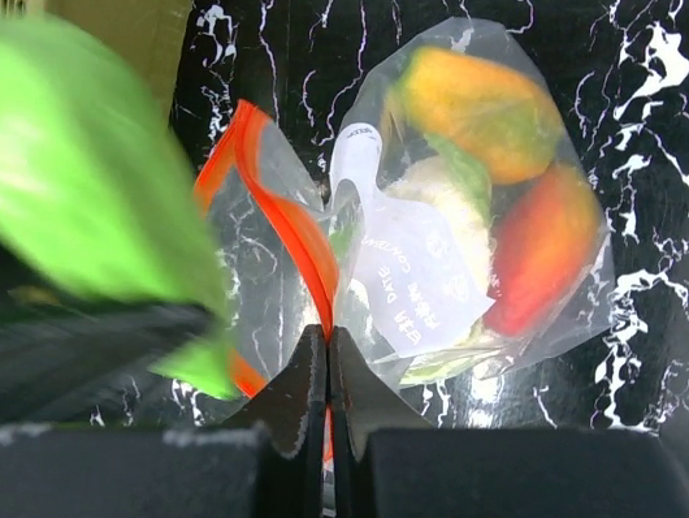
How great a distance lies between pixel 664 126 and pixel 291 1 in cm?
26.8

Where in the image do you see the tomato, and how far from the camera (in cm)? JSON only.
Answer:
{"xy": [550, 251], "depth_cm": 31.1}

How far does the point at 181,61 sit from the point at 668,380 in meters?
0.434

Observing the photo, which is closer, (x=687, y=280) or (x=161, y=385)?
(x=687, y=280)

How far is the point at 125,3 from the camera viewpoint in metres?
0.306

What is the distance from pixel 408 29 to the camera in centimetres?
35.6

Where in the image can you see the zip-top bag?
(433, 305)

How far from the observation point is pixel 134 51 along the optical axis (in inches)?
12.92

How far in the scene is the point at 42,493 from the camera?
0.030 m

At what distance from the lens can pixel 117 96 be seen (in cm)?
12.5

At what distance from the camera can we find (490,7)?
340mm

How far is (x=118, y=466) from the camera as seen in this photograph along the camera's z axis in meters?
0.031

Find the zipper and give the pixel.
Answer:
(291,219)

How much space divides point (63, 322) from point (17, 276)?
2.63 inches

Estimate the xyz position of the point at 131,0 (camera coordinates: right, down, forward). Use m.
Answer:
(-0.131, -0.159, 0.311)

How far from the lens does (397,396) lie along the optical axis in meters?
0.091

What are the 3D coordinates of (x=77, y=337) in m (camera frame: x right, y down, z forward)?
(-0.065, 0.019, 0.122)

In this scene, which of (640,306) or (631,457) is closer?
(631,457)

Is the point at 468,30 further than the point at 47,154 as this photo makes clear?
Yes

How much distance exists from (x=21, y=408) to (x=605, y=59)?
1.177 feet
